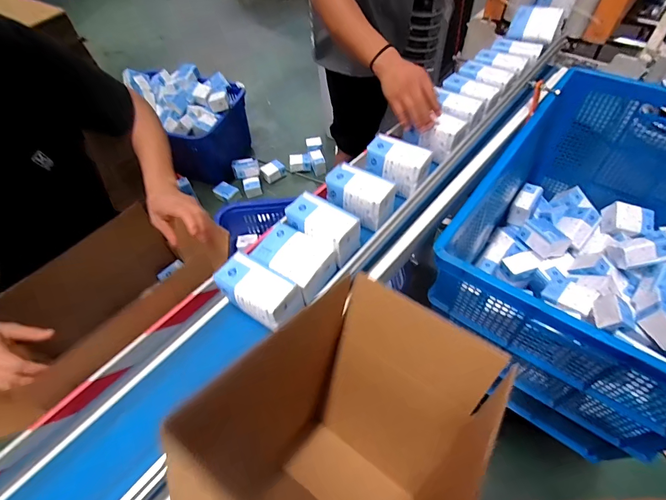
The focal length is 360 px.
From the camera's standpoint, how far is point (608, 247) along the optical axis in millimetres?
1032

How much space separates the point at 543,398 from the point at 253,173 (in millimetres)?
1573

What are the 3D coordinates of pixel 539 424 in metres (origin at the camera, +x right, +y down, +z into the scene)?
(0.530, 0.448, 0.927)

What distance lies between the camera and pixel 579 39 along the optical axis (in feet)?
3.119

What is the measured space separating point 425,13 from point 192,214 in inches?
49.67

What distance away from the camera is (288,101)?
2362mm

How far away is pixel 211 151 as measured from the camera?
1.785 metres

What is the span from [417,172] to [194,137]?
134.8 centimetres

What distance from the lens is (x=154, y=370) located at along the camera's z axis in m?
0.579

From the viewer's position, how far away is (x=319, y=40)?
1.074 m

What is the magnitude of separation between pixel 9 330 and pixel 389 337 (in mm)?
567

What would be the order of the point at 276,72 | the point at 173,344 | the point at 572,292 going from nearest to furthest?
the point at 173,344
the point at 572,292
the point at 276,72

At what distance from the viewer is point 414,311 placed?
1.717ft

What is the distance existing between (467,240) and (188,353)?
72.0cm

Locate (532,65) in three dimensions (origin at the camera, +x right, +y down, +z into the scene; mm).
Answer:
(484, -447, 876)

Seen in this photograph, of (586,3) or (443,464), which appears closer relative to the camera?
(443,464)

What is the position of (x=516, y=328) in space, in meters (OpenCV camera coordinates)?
(0.365, 0.157, 0.721)

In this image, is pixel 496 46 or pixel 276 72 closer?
pixel 496 46

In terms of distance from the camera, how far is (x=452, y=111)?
2.527 feet

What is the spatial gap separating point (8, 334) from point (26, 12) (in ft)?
3.164

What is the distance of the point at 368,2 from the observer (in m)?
0.939

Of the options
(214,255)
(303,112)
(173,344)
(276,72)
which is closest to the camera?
(173,344)

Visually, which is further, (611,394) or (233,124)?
(233,124)
